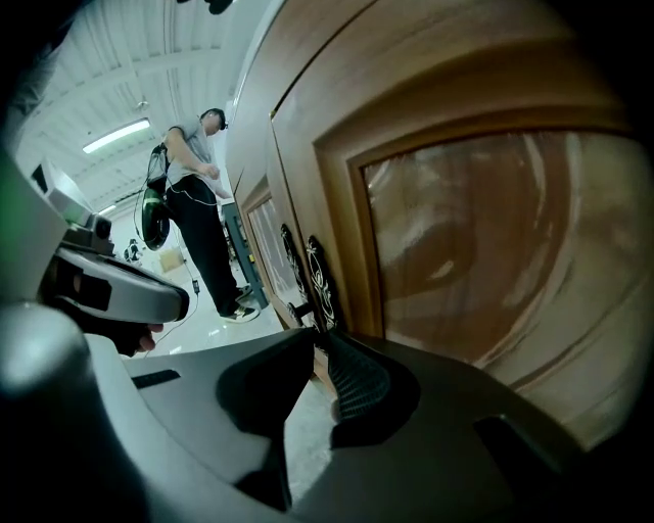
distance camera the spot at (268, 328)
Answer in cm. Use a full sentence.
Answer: Measured from the camera, the spot at (268, 328) is 89.0 centimetres away.
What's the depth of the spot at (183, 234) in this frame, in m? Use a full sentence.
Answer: In camera coordinates, the spot at (183, 234) has a depth of 0.773 metres.
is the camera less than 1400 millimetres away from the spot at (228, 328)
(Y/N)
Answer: Y.
